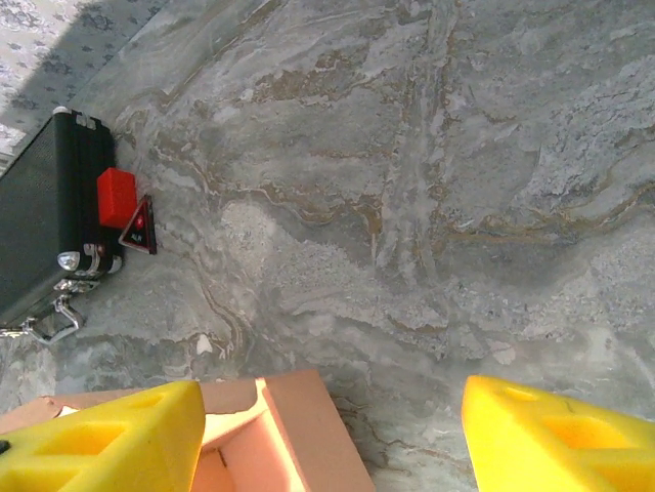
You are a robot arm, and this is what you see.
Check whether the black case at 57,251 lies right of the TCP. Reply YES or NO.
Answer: NO
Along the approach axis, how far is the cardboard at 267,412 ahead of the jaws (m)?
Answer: 0.089 meters
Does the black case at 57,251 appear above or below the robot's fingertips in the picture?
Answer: above
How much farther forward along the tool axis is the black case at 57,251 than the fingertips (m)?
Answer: 0.302 meters
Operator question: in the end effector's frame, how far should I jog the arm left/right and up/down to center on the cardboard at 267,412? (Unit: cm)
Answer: left: 3.4 centimeters and down: 10.3 centimeters
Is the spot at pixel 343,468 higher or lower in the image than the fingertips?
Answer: lower
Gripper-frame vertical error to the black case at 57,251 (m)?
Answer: down: 0.109 meters
